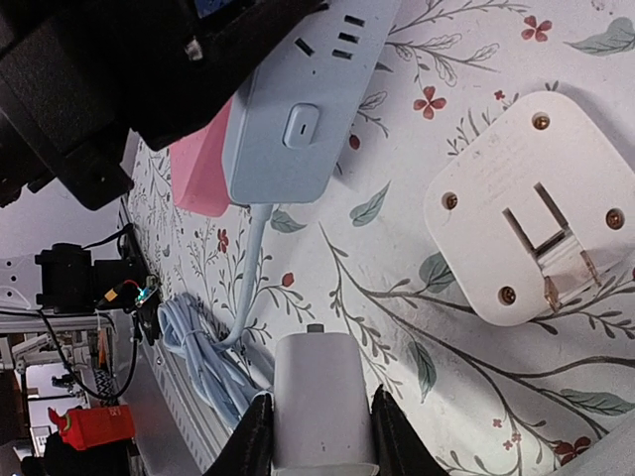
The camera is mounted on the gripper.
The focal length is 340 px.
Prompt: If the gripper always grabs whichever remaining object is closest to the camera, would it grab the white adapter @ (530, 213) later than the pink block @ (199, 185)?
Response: No.

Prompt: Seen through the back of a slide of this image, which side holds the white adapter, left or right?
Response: Left.

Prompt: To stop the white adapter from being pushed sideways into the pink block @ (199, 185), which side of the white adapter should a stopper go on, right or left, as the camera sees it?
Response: Left.

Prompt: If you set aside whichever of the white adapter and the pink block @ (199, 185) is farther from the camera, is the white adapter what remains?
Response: Yes.

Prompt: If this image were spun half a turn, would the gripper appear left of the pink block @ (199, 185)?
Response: Yes.

